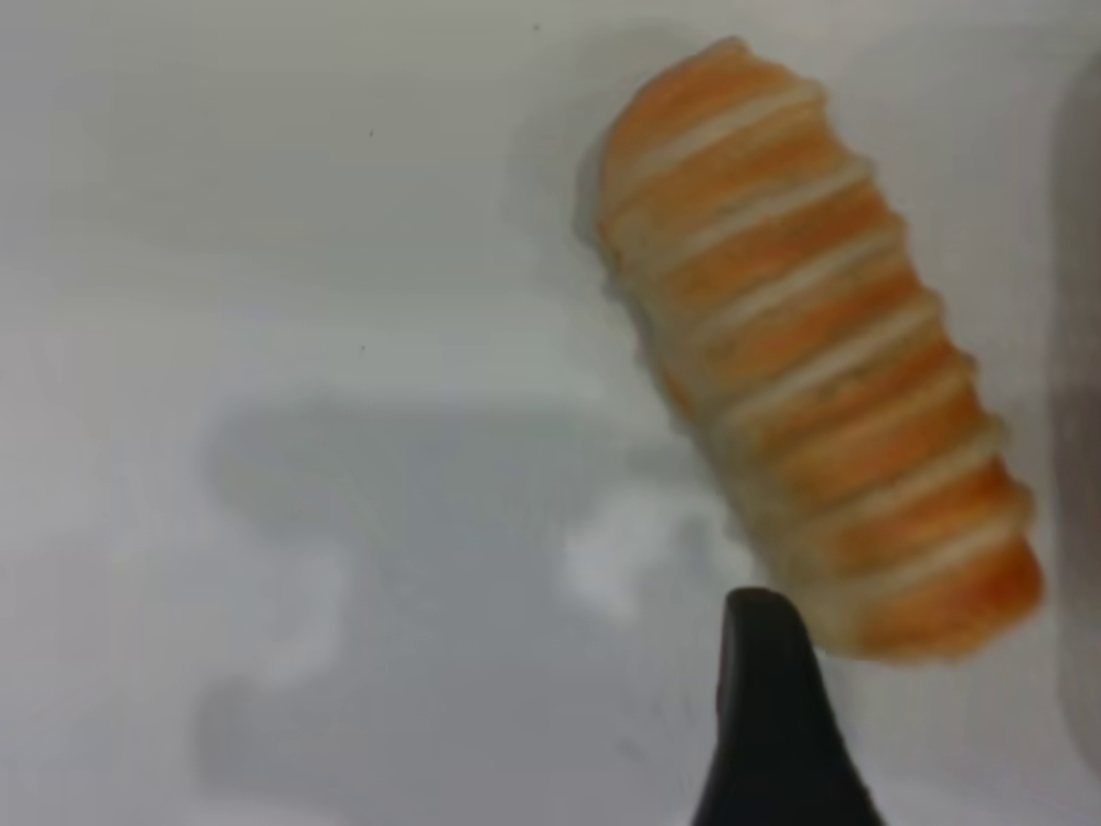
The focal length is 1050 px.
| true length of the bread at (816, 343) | 143 millimeters. |
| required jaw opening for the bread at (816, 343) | 64 millimeters. |
